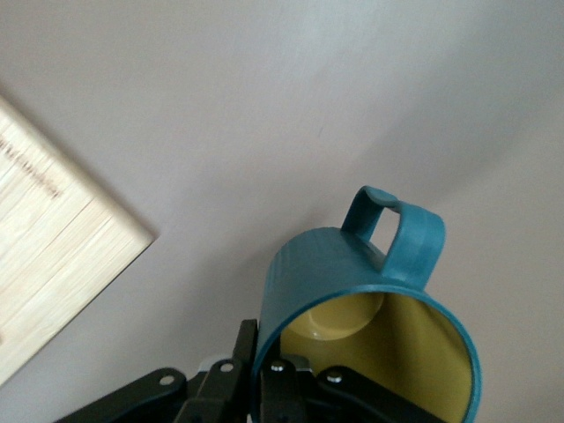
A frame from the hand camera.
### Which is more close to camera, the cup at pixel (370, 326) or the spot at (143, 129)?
The cup at pixel (370, 326)

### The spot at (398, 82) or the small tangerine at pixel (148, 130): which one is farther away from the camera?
Small tangerine not visible

